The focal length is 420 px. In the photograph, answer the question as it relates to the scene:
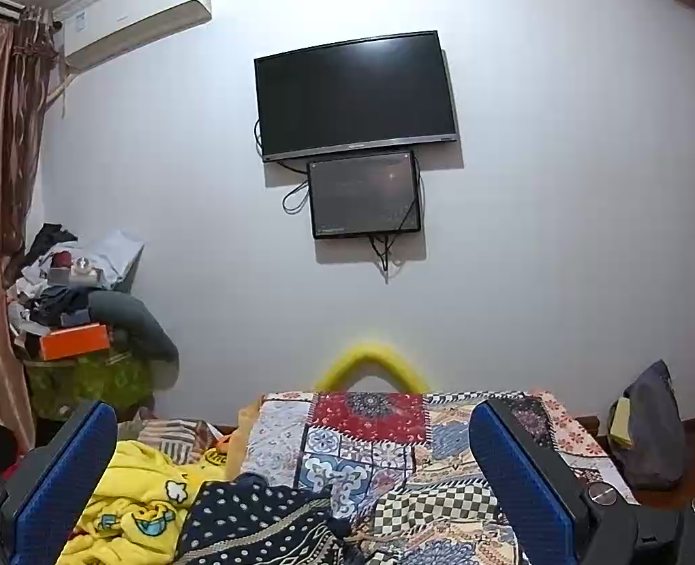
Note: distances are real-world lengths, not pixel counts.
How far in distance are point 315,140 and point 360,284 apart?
1.846 ft

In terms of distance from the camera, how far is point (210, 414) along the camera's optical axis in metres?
1.775

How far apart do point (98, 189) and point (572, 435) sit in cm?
209.2

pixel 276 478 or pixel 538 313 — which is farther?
pixel 538 313

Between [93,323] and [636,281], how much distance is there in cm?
213.7

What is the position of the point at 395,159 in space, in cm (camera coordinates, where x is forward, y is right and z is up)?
(143.4, 17.6, 43.3)

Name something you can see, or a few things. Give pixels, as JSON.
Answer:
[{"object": "dark bag", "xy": [643, 428]}]

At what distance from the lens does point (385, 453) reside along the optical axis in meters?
0.759

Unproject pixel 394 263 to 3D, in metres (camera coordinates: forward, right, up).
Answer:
(1.559, 0.177, 0.071)

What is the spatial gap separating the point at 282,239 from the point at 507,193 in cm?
88.1

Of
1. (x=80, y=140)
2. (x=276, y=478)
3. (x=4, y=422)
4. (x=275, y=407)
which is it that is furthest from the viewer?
(x=80, y=140)

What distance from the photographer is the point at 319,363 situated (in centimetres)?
166.0

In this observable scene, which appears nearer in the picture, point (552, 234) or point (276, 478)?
point (276, 478)

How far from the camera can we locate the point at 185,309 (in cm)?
173.0

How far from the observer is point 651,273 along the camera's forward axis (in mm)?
1378

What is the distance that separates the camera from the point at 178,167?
1653mm

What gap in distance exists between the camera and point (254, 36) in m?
1.518

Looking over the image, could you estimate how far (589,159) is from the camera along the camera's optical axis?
1.374 meters
